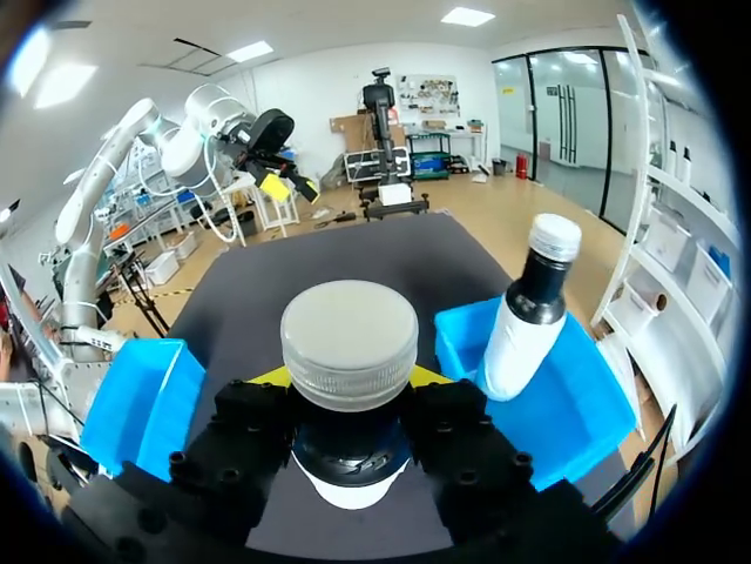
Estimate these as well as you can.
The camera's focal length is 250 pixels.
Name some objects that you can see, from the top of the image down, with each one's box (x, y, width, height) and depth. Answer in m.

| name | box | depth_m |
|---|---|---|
| white pegboard | [397, 75, 64, 48] | 3.364 |
| cardboard box | [330, 114, 76, 39] | 3.420 |
| red fire extinguisher | [516, 154, 12, 26] | 3.152 |
| white storage bin | [170, 231, 27, 29] | 2.582 |
| white storage bin | [146, 251, 34, 35] | 2.070 |

